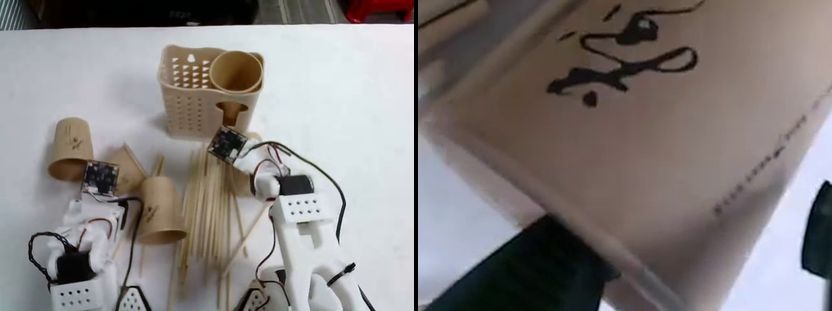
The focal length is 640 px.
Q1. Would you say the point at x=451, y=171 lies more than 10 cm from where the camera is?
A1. yes

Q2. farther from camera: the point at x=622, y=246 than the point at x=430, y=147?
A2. no

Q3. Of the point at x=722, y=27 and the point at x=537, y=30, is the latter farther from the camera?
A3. yes

